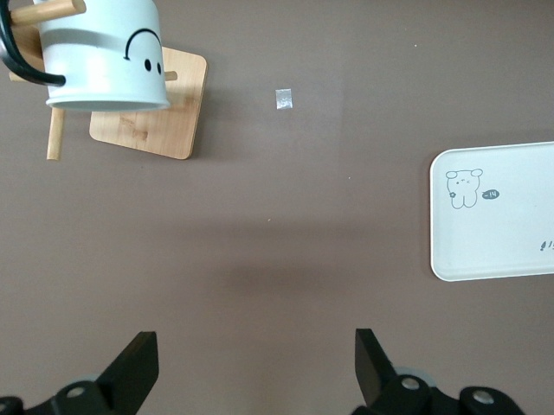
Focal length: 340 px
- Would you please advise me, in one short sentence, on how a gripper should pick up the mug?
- Please grip it gently by its handle and ease it off the peg without tipping the stand.
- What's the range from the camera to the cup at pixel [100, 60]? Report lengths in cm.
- 23.9 cm.
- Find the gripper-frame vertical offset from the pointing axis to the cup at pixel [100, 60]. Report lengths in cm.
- 16.4 cm up.
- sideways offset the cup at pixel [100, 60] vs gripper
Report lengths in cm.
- 11.8 cm to the left.
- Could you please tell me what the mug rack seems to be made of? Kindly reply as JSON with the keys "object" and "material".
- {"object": "mug rack", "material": "wood"}
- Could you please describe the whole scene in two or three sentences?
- A white mug with a dark handle and a simple face drawn on it hangs from a wooden stand at the upper left of a plain brownish surface. A white tray with a small cartoon animal drawing lies on the right, and a small pale square patch sits near the top. The two black fingers of a gripper reach in from the bottom edge.
